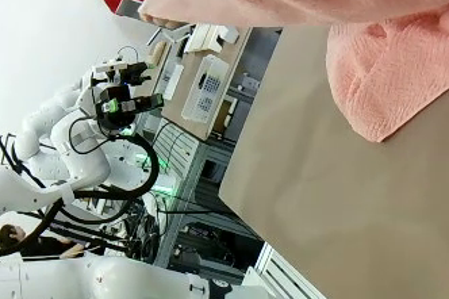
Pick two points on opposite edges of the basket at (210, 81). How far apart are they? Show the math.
Actual size ≈ 27.4 cm
Edge pixels: (195, 121), (219, 59)
Size in the image = √((219 - 195)² + (121 - 59)²) = 66 px
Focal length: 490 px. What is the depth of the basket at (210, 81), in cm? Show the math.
Depth = focal length · actual size / size in the image = 490 · 27.4 / 66 = 203.4 cm
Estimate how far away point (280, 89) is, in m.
1.05
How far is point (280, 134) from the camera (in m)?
0.98
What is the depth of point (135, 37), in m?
3.51
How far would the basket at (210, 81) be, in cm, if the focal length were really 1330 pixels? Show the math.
Depth = focal length · actual size / size in the image = 1330 · 27.4 / 66 = 552.2 cm
